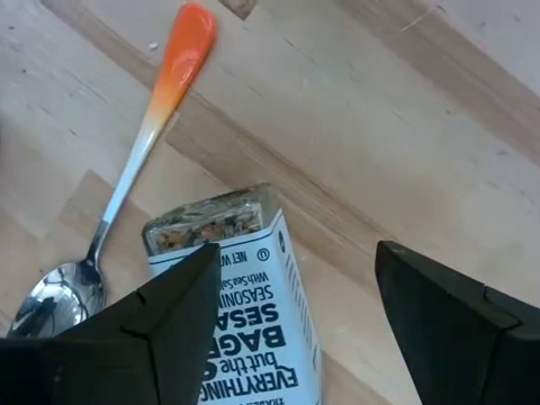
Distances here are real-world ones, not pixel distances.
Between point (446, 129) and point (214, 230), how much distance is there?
0.311 ft

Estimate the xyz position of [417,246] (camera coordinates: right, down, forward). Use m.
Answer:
(0.060, 0.018, 0.147)

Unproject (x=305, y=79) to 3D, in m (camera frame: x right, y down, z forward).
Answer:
(0.014, -0.048, 0.141)

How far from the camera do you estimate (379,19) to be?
5.26 inches

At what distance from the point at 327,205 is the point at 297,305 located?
0.045 metres

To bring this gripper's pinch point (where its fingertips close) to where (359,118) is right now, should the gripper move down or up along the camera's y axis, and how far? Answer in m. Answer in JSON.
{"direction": "up", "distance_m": 0.050}

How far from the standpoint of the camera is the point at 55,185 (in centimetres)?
16.1

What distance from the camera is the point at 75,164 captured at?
15.8 centimetres

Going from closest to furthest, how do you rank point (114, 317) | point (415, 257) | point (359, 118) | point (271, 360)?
point (114, 317)
point (415, 257)
point (271, 360)
point (359, 118)

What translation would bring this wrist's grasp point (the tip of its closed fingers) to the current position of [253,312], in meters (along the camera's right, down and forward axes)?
(-0.016, 0.016, 0.003)

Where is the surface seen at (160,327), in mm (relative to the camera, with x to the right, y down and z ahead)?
(-19, 21, 62)

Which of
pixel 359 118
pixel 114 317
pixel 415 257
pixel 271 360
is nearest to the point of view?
pixel 114 317

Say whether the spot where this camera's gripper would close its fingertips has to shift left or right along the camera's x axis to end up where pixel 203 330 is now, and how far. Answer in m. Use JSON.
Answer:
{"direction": "left", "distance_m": 0.027}

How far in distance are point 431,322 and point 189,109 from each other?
0.381ft

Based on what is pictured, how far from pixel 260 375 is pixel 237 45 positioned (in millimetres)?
119

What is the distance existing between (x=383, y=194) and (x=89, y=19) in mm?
137

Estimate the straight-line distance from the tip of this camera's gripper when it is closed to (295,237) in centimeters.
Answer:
4.3

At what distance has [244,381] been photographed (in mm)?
117

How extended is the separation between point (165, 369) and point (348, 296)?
104mm

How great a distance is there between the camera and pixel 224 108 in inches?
5.76

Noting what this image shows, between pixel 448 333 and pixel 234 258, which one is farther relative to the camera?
pixel 234 258

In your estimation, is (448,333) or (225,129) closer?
(448,333)

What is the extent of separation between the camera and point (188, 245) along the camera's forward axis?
4.45 inches

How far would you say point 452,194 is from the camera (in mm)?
141

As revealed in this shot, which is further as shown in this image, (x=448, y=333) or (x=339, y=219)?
(x=339, y=219)

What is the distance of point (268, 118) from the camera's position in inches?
5.71

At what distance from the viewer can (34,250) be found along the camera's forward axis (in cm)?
16.8
